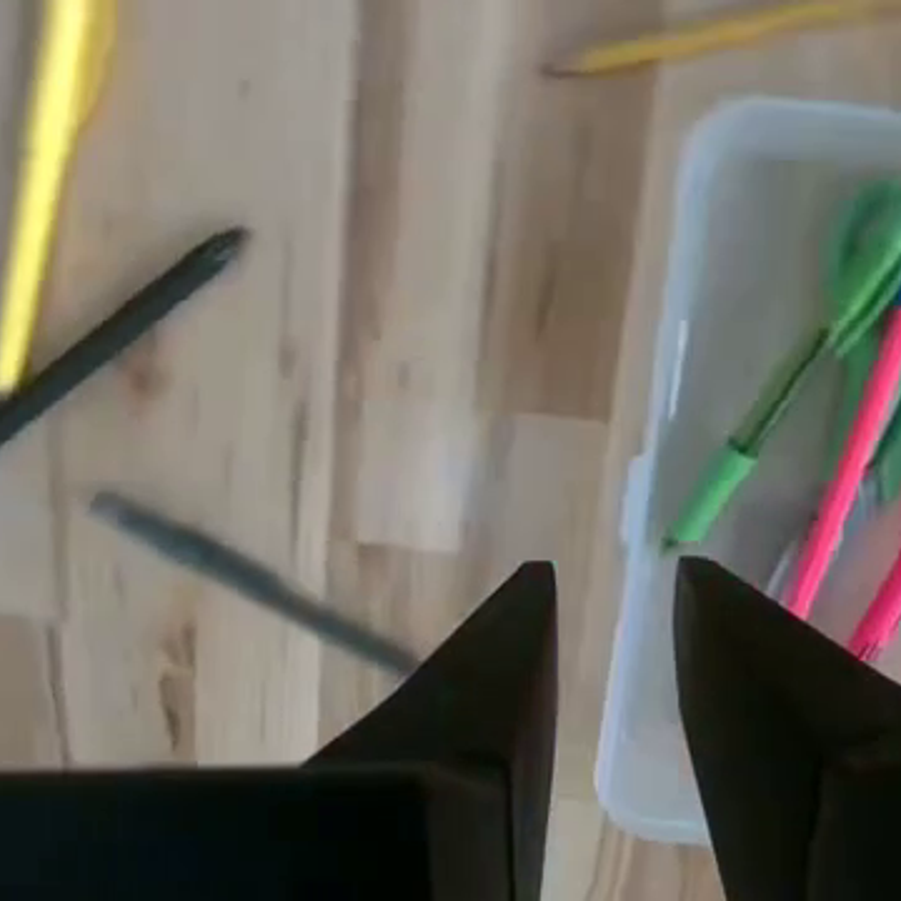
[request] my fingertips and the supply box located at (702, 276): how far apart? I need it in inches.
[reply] Approximately 6.1 in.
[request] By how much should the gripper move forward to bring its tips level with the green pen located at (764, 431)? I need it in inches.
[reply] Approximately 5.2 in.
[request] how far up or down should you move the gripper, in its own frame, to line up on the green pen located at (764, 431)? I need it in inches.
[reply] 0.9 in down.
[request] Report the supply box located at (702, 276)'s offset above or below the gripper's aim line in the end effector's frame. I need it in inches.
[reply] 0.8 in up.
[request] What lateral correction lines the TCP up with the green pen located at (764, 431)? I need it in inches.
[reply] 2.3 in to the right.
